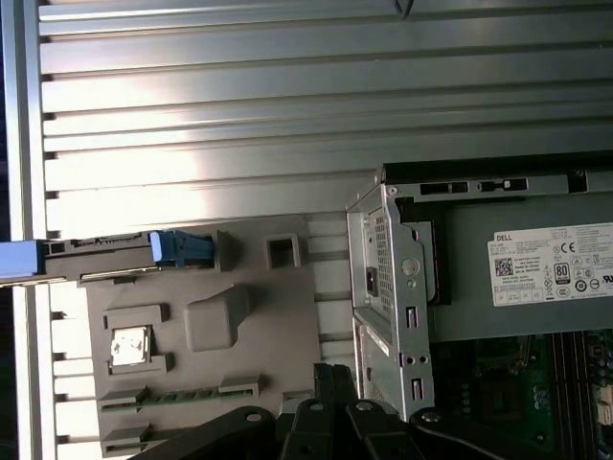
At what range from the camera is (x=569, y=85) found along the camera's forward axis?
38.8 cm

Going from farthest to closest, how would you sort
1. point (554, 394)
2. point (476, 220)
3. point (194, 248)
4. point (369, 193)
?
point (554, 394)
point (194, 248)
point (369, 193)
point (476, 220)

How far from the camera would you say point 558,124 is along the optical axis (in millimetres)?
386

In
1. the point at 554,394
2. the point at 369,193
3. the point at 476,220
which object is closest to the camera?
the point at 476,220

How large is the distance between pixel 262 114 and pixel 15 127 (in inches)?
9.75

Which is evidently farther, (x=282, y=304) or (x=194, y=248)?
(x=282, y=304)

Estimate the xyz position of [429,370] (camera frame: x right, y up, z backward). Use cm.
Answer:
(6.5, -7.2, -19.9)

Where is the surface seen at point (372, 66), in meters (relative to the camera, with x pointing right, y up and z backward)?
(0.067, 0.172, -0.385)

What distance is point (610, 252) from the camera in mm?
219

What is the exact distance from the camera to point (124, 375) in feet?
1.152

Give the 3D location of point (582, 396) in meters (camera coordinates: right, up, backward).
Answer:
(0.258, -0.150, -0.349)

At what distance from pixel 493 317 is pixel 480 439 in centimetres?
13.6

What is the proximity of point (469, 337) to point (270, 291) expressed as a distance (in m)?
0.199

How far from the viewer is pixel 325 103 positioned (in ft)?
1.256

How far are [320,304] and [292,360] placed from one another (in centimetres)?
6.0

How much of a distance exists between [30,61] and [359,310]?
0.410 metres

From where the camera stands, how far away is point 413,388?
19.9 centimetres

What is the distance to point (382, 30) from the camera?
387 millimetres

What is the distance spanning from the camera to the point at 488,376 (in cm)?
35.0

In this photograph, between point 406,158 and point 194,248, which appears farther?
point 406,158

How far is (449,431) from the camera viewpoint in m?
0.100

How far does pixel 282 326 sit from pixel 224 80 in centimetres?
25.3

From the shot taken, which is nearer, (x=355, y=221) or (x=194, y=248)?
(x=194, y=248)
